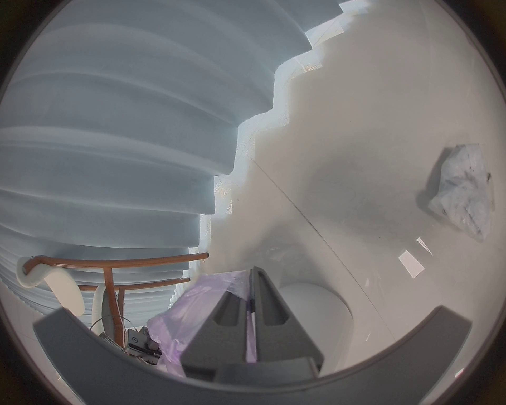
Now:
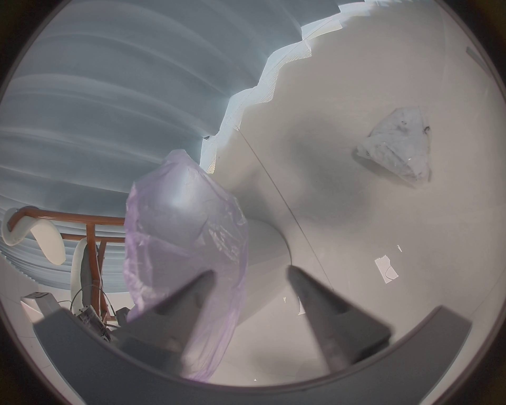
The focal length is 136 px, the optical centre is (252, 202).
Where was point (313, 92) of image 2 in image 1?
[355, 116]
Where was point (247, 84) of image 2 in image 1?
[259, 108]
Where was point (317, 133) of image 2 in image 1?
[374, 175]
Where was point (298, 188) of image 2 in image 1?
[359, 246]
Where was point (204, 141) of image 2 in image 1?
[215, 178]
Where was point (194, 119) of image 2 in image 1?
[203, 159]
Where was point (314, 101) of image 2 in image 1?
[359, 128]
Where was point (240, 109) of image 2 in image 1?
[254, 139]
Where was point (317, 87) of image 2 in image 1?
[358, 109]
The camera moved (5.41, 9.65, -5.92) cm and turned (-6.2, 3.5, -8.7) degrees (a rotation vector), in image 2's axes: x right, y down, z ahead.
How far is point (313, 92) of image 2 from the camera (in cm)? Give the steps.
Same point in image 1: (355, 116)
Lens distortion: too large to triangulate
Depth ≈ 22.4 cm
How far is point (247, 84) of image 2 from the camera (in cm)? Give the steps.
Same point in image 1: (259, 108)
Lens distortion: too large to triangulate
Depth ≈ 34.6 cm
